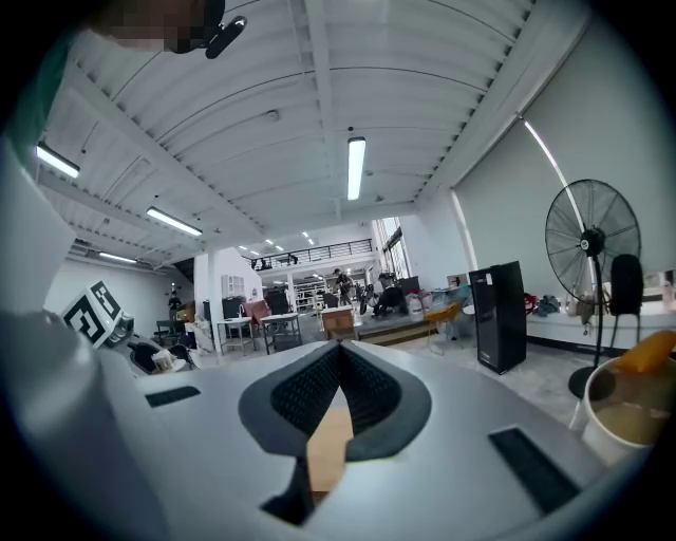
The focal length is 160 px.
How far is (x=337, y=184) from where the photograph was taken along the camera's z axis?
2.577 meters

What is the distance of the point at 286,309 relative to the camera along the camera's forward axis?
4003mm

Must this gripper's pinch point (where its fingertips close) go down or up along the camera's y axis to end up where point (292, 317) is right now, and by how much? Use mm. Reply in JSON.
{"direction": "down", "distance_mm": 1144}

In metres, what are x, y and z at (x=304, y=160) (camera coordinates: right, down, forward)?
(-0.523, -1.459, 2.028)

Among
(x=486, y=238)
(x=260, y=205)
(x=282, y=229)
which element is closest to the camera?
(x=486, y=238)

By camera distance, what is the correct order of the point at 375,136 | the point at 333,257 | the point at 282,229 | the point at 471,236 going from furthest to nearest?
the point at 333,257 → the point at 282,229 → the point at 471,236 → the point at 375,136

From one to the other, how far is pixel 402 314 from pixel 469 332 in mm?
1887

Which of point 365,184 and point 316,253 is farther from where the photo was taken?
point 316,253

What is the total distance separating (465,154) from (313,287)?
19.386ft

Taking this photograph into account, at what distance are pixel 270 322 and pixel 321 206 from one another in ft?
9.172

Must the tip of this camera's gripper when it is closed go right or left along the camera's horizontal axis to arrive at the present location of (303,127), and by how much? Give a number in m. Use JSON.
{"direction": "left", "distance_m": 0.430}

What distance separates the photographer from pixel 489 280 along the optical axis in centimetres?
121.5

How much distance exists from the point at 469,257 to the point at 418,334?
5.622 feet

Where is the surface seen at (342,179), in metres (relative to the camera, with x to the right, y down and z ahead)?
(0.027, -1.454, 2.613)

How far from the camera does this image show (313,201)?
317.7 centimetres

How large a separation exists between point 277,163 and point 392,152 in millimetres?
1709

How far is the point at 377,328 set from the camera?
3283mm

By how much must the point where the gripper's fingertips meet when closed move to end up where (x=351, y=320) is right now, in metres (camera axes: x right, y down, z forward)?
(0.211, 1.146, 3.024)

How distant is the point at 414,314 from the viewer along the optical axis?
3263 mm

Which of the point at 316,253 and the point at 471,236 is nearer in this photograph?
the point at 471,236

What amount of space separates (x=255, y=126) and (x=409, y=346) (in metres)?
3.849

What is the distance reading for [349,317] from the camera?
314.0 centimetres

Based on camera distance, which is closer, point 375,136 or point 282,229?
point 375,136

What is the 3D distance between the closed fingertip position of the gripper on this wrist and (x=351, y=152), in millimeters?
2000

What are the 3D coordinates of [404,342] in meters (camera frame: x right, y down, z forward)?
(1.169, 1.509, 2.670)

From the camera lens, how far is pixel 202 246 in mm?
3788

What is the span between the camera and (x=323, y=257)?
6032 mm
